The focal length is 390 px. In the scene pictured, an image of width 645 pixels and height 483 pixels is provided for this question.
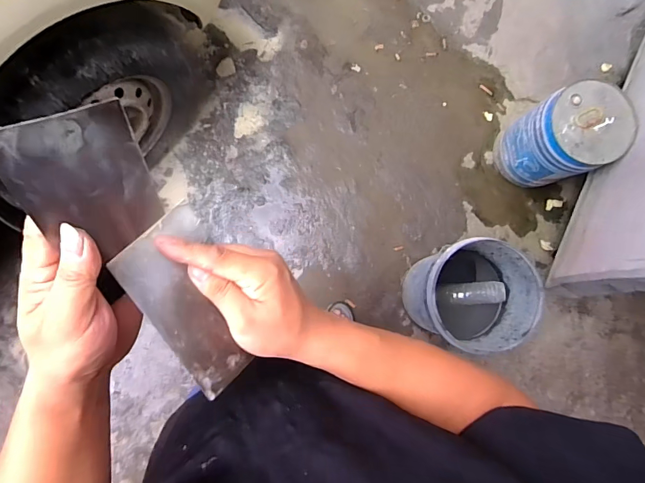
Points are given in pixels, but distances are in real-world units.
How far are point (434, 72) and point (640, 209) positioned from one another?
34.33 inches

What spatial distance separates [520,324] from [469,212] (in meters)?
0.496

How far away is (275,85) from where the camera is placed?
58.03 inches

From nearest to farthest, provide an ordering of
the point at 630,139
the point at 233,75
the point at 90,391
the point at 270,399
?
the point at 90,391
the point at 270,399
the point at 630,139
the point at 233,75

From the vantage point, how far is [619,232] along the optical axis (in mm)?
1123

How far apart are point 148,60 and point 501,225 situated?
1289 mm

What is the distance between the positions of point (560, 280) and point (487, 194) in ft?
1.455

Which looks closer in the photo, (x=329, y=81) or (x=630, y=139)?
(x=630, y=139)

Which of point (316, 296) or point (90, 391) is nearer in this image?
point (90, 391)

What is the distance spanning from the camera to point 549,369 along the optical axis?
154.9 centimetres

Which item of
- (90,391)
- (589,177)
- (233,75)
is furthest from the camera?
(233,75)

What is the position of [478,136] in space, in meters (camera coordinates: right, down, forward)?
(0.616, -0.416, 1.532)

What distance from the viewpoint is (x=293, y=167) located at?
142.1 cm

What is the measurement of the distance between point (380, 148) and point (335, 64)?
0.375 m

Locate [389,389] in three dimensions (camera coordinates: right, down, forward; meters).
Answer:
(0.057, 0.126, 0.330)

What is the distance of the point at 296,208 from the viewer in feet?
4.683

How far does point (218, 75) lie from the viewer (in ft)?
4.791

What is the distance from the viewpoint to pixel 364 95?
1.498 meters

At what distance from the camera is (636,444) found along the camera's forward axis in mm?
298

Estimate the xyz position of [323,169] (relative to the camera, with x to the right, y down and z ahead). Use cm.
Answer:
(0.3, -26.6, 144.1)

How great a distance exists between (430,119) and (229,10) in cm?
88.1

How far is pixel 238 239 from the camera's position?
1.388 m
